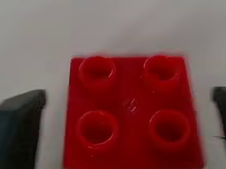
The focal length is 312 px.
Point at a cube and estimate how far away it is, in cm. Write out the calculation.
Location: (133, 126)
Edges: (64, 132), (197, 128)
Size in the image = √((197 - 64)² + (132 - 128)²) = 133 px
Physical size ≈ 3.3 cm
Distance = focal length × physical size / size in the image = 312 × 3.3 / 133 = 7.7 cm
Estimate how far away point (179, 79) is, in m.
0.086
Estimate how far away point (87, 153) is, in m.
0.075
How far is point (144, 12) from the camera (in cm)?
14.8
